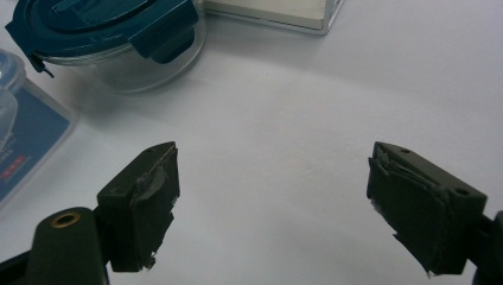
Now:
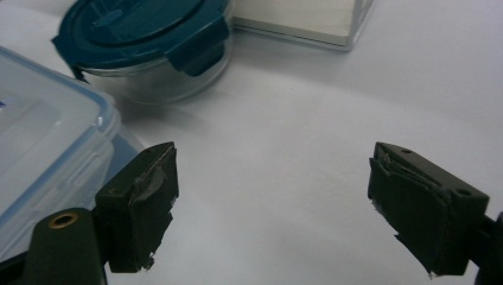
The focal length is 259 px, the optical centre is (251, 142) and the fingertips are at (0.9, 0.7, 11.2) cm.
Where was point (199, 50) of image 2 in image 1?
[167, 35]
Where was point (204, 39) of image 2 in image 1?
[170, 23]
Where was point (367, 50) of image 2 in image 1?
[343, 34]
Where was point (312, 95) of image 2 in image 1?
[288, 81]
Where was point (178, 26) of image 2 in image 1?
[144, 10]
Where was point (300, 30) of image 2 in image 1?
[274, 13]
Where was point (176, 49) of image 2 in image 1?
[140, 34]
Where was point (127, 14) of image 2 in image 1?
out of view
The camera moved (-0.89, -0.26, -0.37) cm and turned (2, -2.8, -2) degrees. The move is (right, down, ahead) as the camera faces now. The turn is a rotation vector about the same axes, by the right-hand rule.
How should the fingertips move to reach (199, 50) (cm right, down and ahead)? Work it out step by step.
Same point in image 1: (167, 35)
Lens distortion: small
Without the rotation = (167, 35) rotated by (-2, 2.8, 2) degrees = (185, 44)
Parallax in x = 185 - 199 = -14 px
Pixels from centre = 185 - 251 = -66 px
Depth = (focal length × move right - pixels from centre × move ahead) / parallax = (259 × (-0.89) - (-66) × (-0.37)) / (-14) = (-230.51 - 24.42) / (-14) = -254.93 / (-14) = 18.2 cm
Right of the camera = (x - centre x) × depth / focal length = (199 - 251) × 18.2 / 259 = -3.7 cm
Down from the camera = (y - centre y) × depth / focal length = (50 - 142) × 18.2 / 259 = -6.5 cm
Offset = (right, down, depth) - fingertips = (-3.7, -6.5, 18.2) - (0.9, 0.7, 11.2) = (-4.6, -7.2, 7.0) cm
If I closed now, would that point be between the fingertips? no
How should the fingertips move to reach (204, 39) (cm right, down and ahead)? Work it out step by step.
Same point in image 1: (170, 23)
Lens distortion: small, but the shift is too small to rely on once the turn is undone
Depth by eye ≈ 17.9 cm
Right of the camera = (x - centre x) × depth / focal length = (204 - 251) × 17.9 / 259 = -3.2 cm
Down from the camera = (y - centre y) × depth / focal length = (39 - 142) × 17.9 / 259 = -7.1 cm
Offset = (right, down, depth) - fingertips = (-3.2, -7.1, 17.9) - (0.9, 0.7, 11.2) = (-4.1, -7.8, 6.7) cm
If I closed now, would that point be between the fingertips? no
